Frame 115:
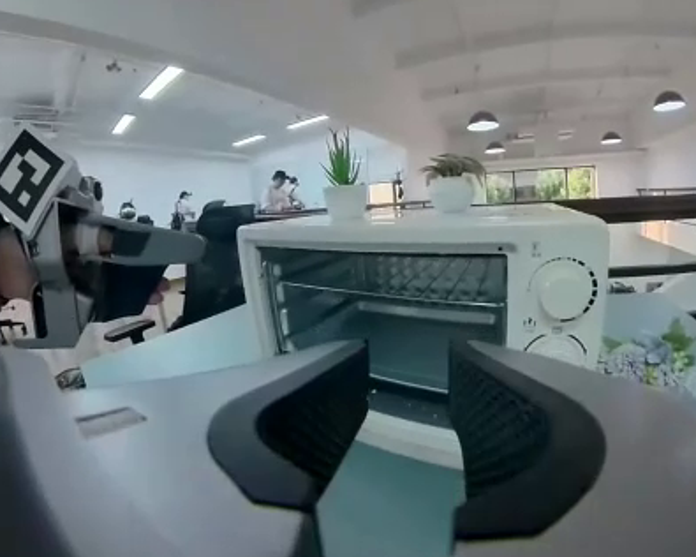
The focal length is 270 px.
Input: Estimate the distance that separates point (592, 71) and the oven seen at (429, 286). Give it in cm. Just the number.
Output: 548
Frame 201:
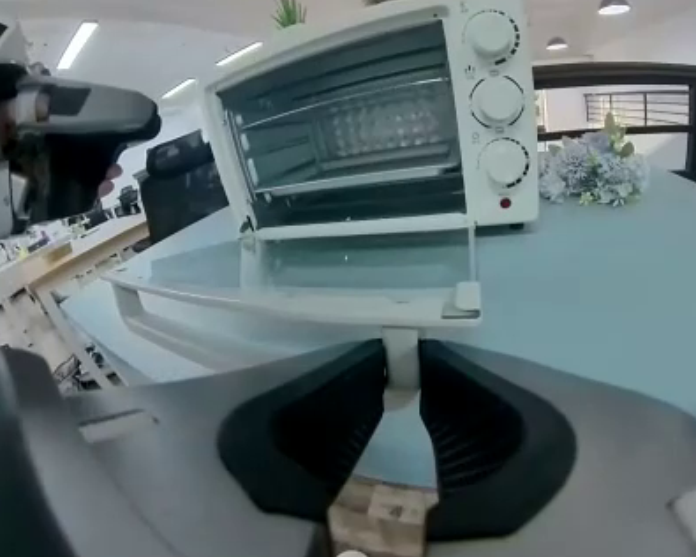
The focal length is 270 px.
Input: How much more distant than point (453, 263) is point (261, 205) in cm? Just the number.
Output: 14
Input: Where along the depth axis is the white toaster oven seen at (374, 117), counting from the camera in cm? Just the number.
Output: 46
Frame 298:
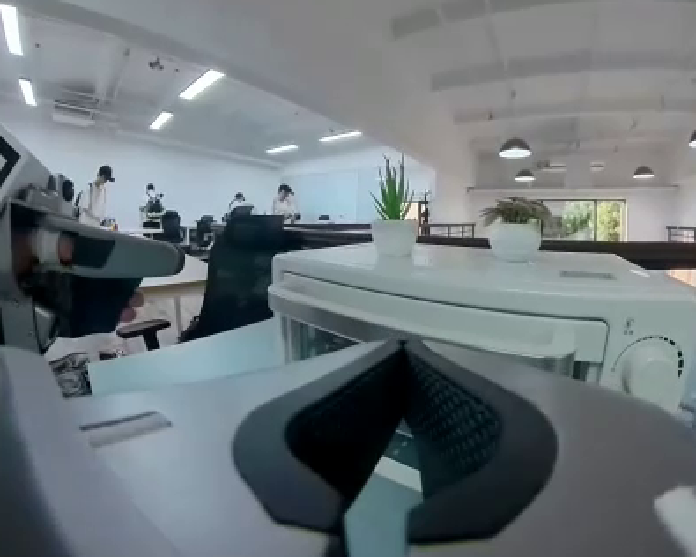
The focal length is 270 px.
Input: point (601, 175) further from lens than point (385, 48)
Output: Yes
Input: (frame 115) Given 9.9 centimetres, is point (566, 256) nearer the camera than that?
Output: No
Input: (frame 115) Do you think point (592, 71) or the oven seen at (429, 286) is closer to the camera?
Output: oven seen at (429, 286)
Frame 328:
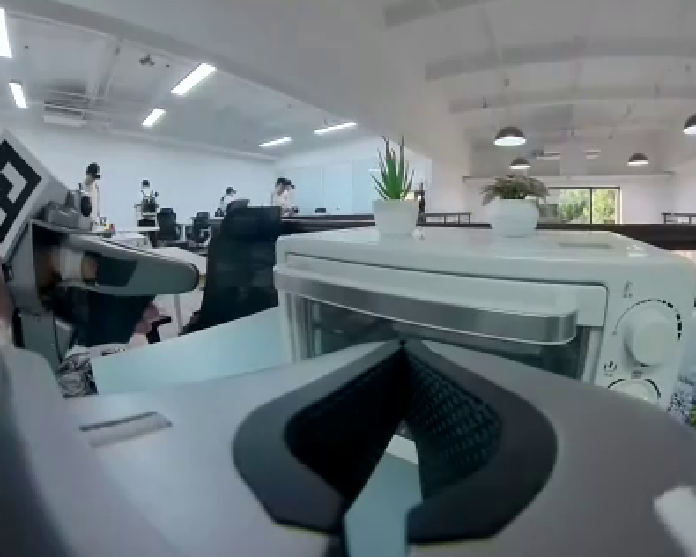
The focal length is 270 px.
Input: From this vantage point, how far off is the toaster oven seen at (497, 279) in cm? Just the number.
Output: 19
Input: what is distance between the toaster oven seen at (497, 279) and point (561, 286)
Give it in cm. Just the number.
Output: 5
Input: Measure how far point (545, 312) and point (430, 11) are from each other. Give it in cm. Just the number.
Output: 376
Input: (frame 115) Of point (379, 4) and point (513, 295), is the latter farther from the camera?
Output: No
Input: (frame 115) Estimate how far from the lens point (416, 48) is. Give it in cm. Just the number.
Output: 300
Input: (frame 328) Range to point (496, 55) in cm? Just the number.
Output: 257
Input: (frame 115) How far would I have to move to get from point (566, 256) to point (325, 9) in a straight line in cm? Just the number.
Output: 365
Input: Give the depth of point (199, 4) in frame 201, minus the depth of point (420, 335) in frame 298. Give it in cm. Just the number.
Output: 132
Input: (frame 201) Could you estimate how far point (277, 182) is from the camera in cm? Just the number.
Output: 43
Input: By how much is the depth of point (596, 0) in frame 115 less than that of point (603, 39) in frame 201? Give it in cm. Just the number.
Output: 92
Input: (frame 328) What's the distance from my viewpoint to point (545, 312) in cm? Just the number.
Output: 13
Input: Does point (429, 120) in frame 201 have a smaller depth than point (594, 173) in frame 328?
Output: Yes
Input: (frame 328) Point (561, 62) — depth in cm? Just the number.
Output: 223
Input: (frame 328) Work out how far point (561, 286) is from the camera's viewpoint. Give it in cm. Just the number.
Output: 15
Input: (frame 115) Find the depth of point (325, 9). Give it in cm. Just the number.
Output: 213
